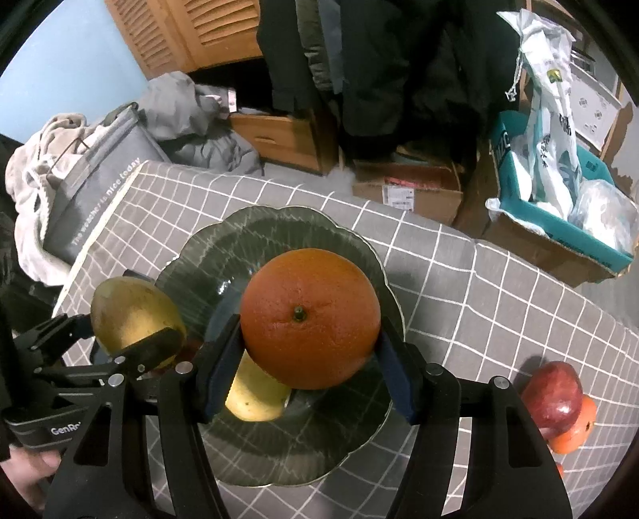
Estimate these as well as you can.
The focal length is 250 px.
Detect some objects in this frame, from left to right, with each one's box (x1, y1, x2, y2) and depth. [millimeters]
- gray jacket: [138, 72, 262, 175]; 546 mm
- green glass bowl: [156, 206, 405, 486]; 170 mm
- yellow fruit: [225, 351, 291, 422]; 149 mm
- wooden drawer: [230, 114, 337, 173]; 660 mm
- brown cardboard box: [353, 161, 462, 225]; 498 mm
- white plastic bag: [485, 198, 547, 236]; 290 mm

